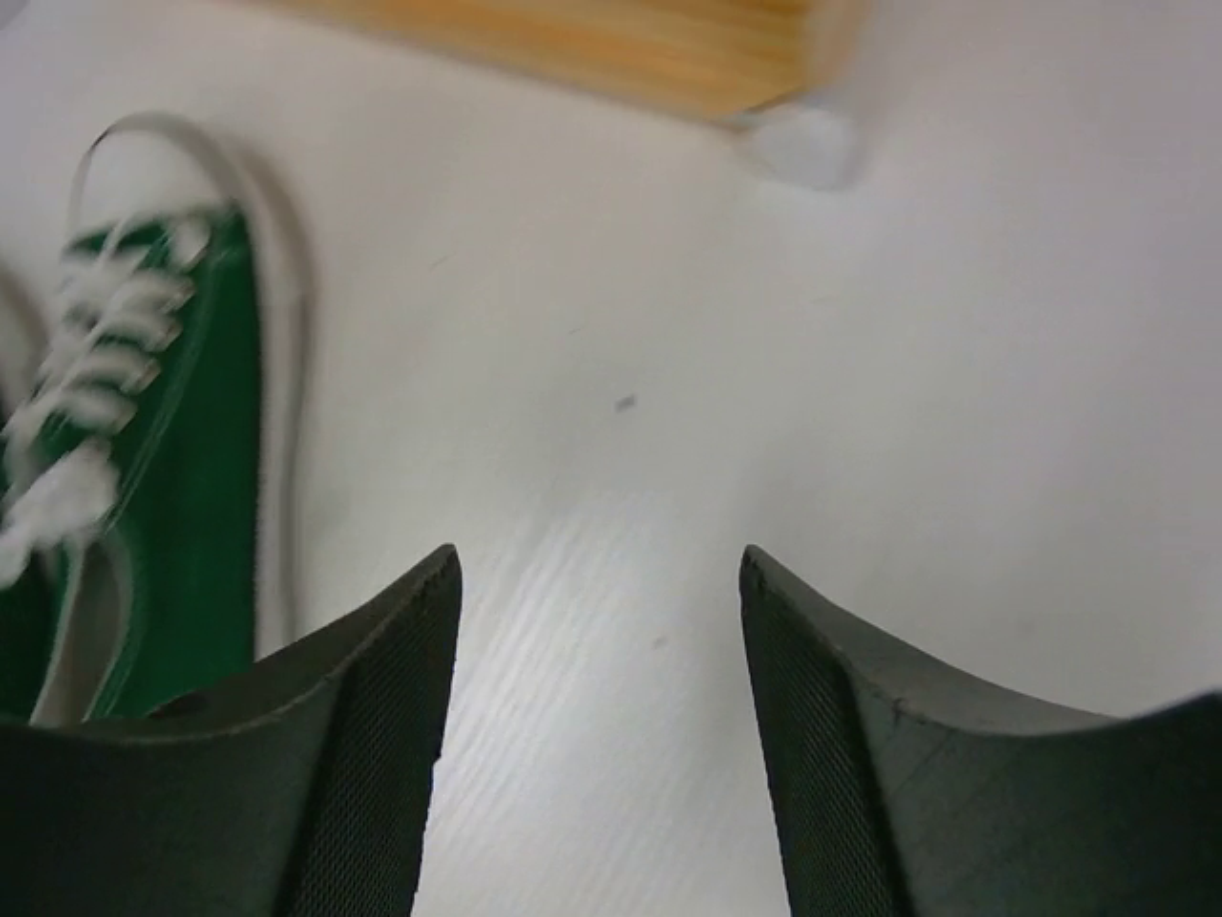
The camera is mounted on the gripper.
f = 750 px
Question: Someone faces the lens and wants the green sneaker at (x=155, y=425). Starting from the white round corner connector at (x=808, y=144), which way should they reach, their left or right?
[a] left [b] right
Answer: [b]

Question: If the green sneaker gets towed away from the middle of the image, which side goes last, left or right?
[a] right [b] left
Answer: [a]

